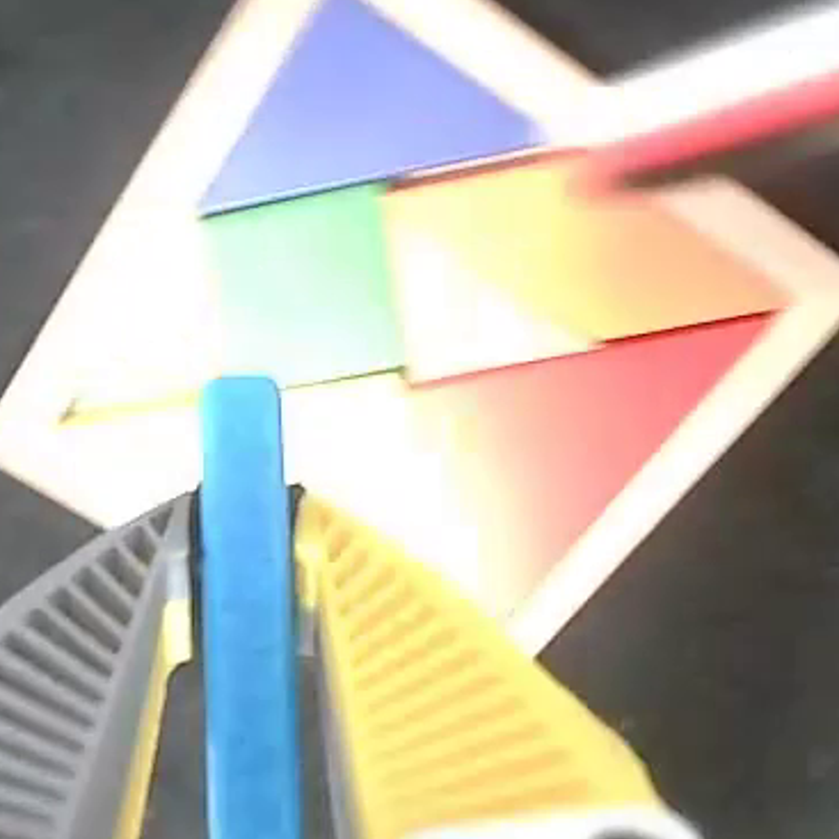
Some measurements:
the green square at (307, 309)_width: 0.032 meters.
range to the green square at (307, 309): 0.197 meters.
